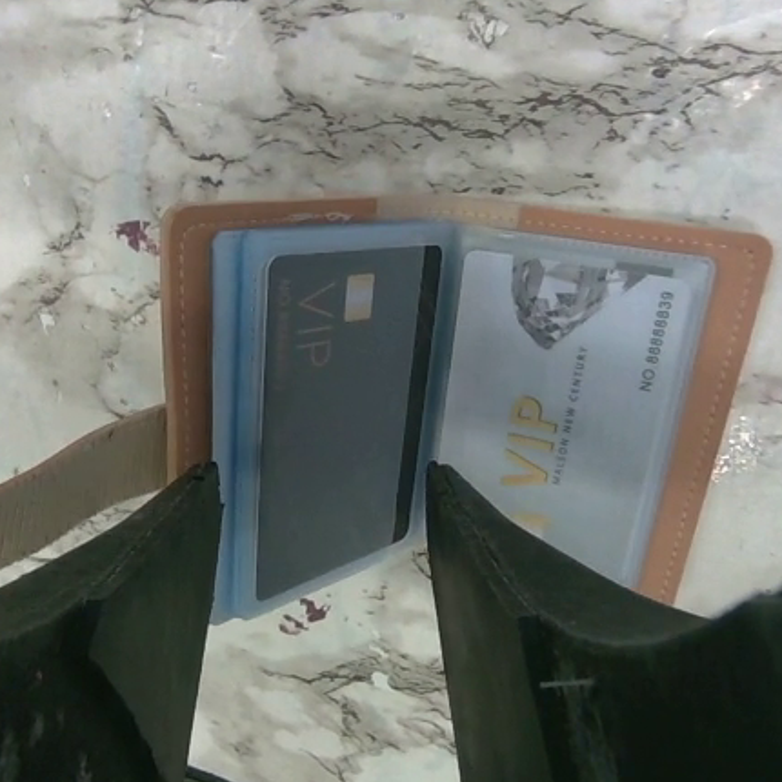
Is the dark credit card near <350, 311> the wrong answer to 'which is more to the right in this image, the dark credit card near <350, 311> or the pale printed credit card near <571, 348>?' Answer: yes
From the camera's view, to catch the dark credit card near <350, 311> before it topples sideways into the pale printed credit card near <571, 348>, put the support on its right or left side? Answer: right
